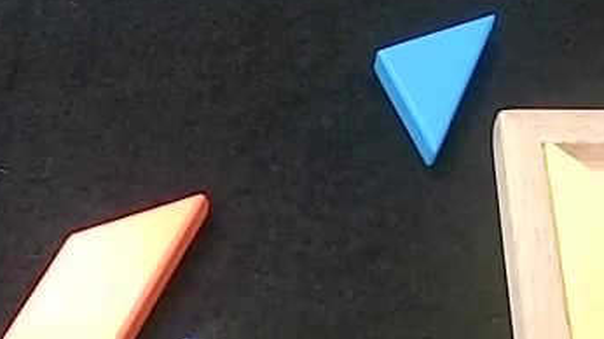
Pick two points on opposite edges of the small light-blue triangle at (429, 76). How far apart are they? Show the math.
Physical size ≈ 2.5 cm
Opposite edges: (376, 53), (465, 92)
Size in the image = √((465 − 376)² + (92 − 53)²) = 97 px
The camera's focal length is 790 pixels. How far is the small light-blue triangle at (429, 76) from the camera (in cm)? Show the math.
Distance = focal length × physical size ÷ size in the image = 790 × 2.5 ÷ 97 = 20.4 cm
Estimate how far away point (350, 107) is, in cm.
20.9
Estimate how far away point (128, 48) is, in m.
0.225
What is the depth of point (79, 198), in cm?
20.5
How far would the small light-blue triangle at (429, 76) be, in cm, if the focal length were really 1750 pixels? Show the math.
Distance = focal length × physical size ÷ size in the image = 1750 × 2.5 ÷ 97 = 45.1 cm
